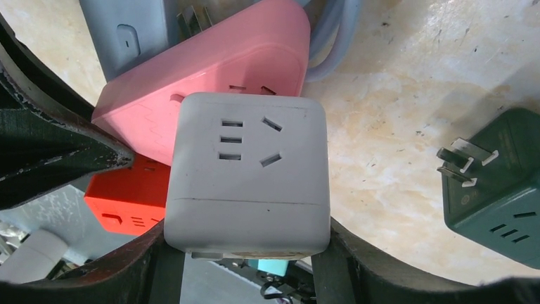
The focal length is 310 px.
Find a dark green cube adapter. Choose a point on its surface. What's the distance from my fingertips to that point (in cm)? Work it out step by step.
Where the fingertips would meet: pixel (250, 213), depth ≈ 14.9 cm
Dark green cube adapter: pixel (506, 194), depth ≈ 13.9 cm
Ahead = object depth - fingertip depth = 13.9 - 14.9 = -1.0 cm
Right of the fingertips ≈ 11.8 cm
Down from the fingertips ≈ -1.0 cm
Total distance = √(ahead² + right² + down²) = √((-1.0)² + 11.8² + (-1.0)²) = 11.9 cm
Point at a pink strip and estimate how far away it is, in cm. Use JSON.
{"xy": [228, 77], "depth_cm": 13.8}
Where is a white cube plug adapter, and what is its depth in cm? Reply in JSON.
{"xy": [249, 183], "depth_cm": 11.0}
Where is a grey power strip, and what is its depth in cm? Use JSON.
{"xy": [129, 35], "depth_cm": 16.4}
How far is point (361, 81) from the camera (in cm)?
18.0
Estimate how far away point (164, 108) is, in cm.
15.5
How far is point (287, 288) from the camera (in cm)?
40.5
